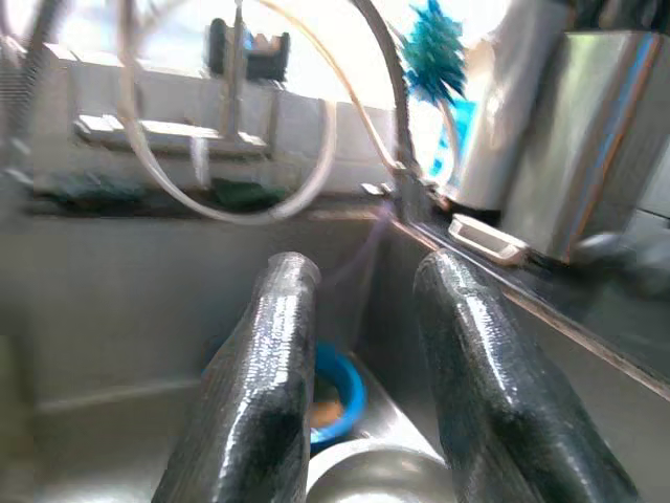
[request] Measure how far point column 567, row 132 and the bowl located at column 340, row 389 are from each other.
[reply] around 37.7cm
[request] From the viewpoint of this shot, is point column 659, row 33 under 60cm away?
[reply] yes
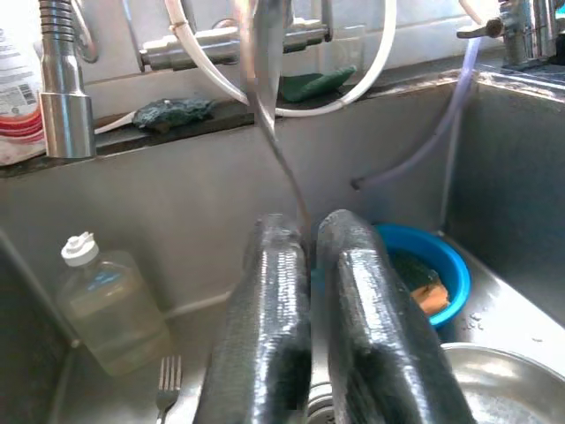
[request] Measure how far point column 195, row 101 and point column 17, row 385 are from each other.
[reply] around 29.9cm
[request] From the viewpoint of this shot, is the plastic bottle located at column 106, row 299 under 20cm away?
[reply] no
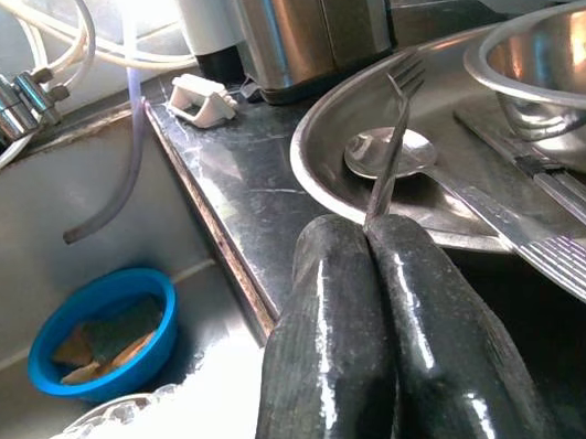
[request] Measure how far point column 164, row 231 and point column 94, row 138 are from each other.
[reply] around 13.1cm
[request] From the viewpoint of this shot, is point column 434, row 286 under 10cm away?
[reply] yes
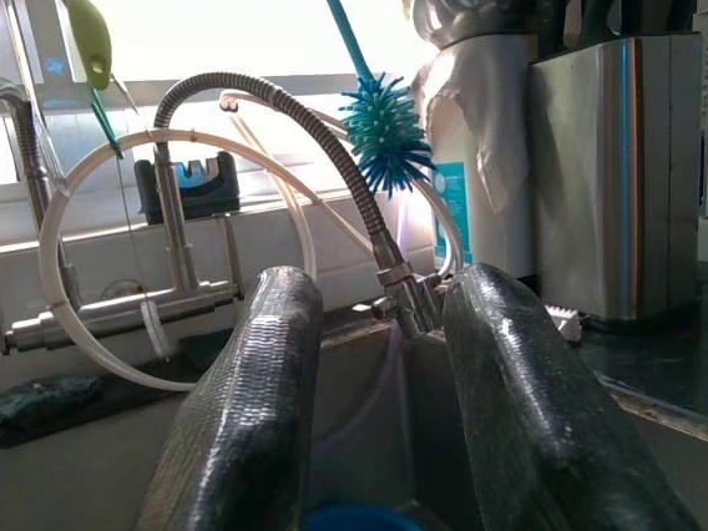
[request] Measure how far the coiled tap located at column 320, row 130 and point column 392, row 411 are from each other.
[reply] around 31.1cm
[request] From the viewpoint of this shot, is point column 224, row 170 under 30cm away?
[reply] no
